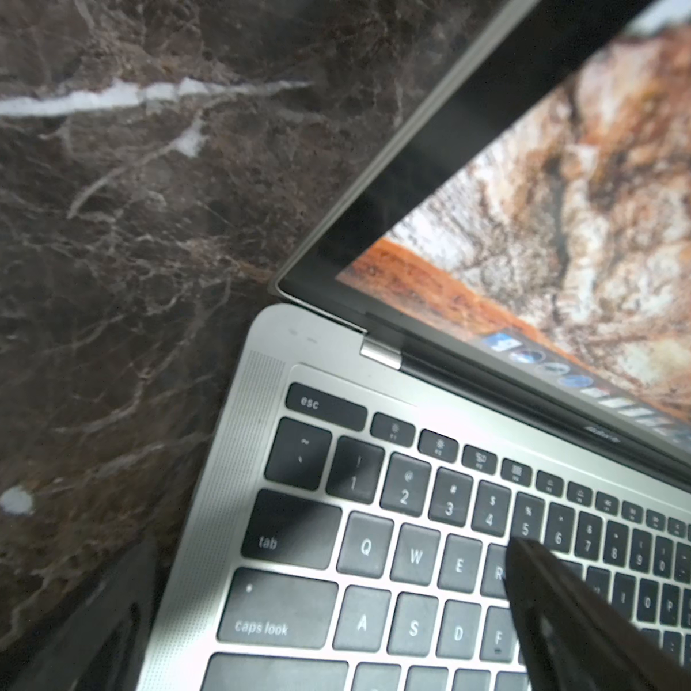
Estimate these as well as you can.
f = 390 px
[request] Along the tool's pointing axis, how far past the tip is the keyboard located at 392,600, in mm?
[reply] around 8 millimeters
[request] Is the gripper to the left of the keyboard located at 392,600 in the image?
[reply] yes
